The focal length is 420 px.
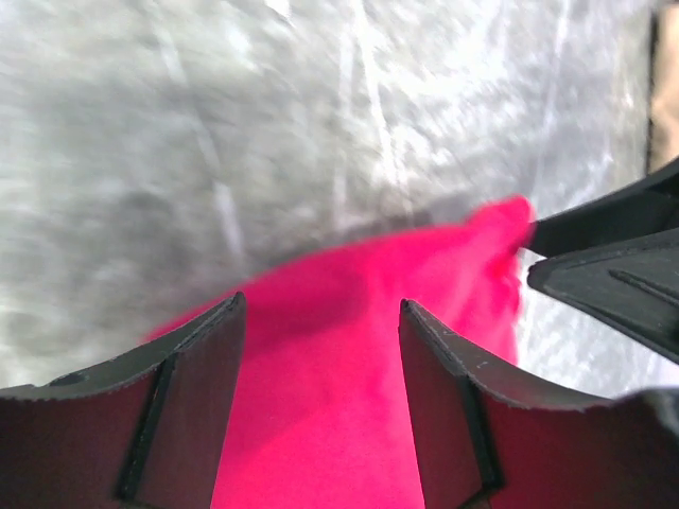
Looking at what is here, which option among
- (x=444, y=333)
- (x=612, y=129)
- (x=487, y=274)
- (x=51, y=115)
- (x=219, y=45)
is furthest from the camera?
(x=612, y=129)

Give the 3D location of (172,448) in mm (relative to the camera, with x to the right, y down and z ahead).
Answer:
(-35, 40, 87)

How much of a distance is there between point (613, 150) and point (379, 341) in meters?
0.36

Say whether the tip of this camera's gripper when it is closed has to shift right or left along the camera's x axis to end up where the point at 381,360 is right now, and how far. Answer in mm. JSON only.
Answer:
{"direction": "right", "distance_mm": 27}

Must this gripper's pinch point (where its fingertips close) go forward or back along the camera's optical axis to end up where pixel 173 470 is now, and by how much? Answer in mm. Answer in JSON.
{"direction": "back", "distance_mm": 62}

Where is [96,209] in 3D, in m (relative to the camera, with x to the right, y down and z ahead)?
(-0.089, -0.018, 0.152)

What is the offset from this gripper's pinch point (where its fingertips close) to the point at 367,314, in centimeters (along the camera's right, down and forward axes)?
(1.9, 0.8, 4.1)

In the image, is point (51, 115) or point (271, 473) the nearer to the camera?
point (51, 115)

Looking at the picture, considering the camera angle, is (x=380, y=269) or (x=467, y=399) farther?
(x=380, y=269)

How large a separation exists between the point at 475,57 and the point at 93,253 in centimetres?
24.5

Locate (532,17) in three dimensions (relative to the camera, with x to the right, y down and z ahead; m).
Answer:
(0.139, -0.171, 0.293)

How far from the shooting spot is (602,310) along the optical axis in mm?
190

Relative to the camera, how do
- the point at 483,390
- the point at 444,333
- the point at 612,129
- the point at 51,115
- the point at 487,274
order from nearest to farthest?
the point at 483,390 → the point at 444,333 → the point at 51,115 → the point at 487,274 → the point at 612,129

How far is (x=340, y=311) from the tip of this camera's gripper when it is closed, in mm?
35

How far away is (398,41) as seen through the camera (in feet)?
0.73

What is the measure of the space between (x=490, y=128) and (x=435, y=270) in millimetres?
134

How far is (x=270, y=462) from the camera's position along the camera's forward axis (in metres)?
0.18

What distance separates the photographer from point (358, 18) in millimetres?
206

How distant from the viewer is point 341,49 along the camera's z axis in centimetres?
20.3

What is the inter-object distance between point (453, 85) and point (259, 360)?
0.658 feet

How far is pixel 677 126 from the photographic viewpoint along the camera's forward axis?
433 millimetres

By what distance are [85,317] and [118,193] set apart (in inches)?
1.90

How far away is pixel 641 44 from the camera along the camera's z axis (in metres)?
0.41

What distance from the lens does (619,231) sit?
22.0 cm

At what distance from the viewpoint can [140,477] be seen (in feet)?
0.24

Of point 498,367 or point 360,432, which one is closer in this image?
point 498,367

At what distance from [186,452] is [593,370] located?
502 mm
